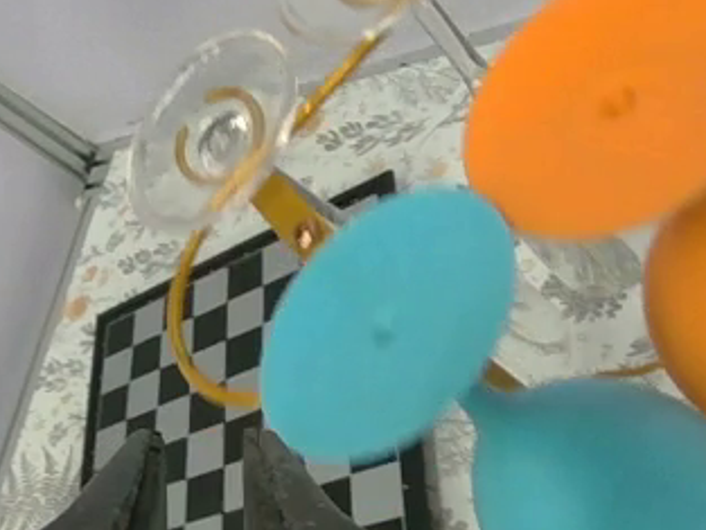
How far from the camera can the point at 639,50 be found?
0.773 feet

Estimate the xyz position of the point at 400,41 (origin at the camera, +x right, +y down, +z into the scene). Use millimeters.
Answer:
(35, -181, 825)

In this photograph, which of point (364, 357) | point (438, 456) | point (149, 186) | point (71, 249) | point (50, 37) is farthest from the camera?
point (71, 249)

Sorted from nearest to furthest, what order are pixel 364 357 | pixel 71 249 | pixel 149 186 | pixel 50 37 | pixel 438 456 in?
pixel 364 357, pixel 149 186, pixel 438 456, pixel 50 37, pixel 71 249

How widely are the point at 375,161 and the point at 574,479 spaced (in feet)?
1.75

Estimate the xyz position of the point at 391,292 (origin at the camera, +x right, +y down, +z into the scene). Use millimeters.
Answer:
(8, 7, 243)

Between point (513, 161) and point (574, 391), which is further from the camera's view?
point (574, 391)

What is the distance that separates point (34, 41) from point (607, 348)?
2.007ft

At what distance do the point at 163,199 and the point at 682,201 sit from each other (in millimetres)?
171

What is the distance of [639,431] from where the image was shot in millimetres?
273

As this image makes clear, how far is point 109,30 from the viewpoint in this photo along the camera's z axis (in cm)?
87.7

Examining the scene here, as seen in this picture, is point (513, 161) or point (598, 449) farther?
point (598, 449)

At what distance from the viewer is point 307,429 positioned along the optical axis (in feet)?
0.76

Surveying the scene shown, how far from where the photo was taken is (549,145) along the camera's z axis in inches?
9.33

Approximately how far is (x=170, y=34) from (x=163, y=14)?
0.03 m

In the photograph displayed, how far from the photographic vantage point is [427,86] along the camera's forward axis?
2.581ft

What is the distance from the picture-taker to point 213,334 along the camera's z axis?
76.6cm

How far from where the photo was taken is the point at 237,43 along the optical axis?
31.5 cm

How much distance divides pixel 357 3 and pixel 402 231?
3.54 inches

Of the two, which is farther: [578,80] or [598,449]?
[598,449]

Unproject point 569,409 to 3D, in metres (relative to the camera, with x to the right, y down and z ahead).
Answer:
(0.057, 0.039, 0.273)

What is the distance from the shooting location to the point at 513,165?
0.785 feet

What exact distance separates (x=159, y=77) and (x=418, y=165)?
0.32m
